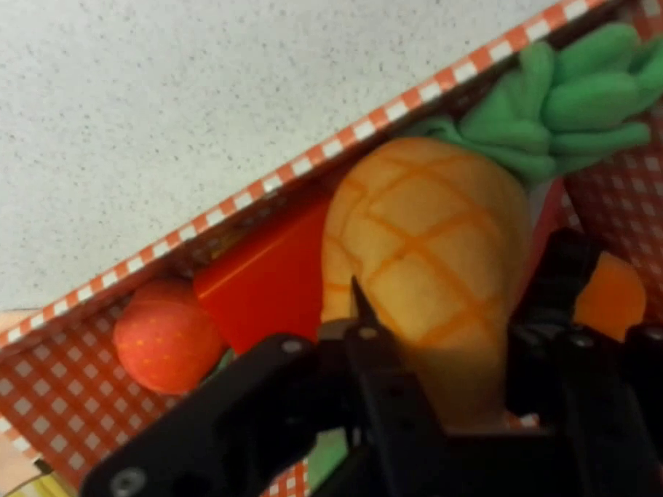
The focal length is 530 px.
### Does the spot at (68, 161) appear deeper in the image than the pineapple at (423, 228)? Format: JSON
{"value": true}

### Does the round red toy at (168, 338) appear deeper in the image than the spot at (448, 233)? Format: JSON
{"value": true}

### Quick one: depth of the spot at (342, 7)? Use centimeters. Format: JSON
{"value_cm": 23.8}

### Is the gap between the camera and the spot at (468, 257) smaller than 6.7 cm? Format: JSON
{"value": false}

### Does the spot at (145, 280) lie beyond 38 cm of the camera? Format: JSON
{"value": false}

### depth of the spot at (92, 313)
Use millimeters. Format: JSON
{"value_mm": 241}

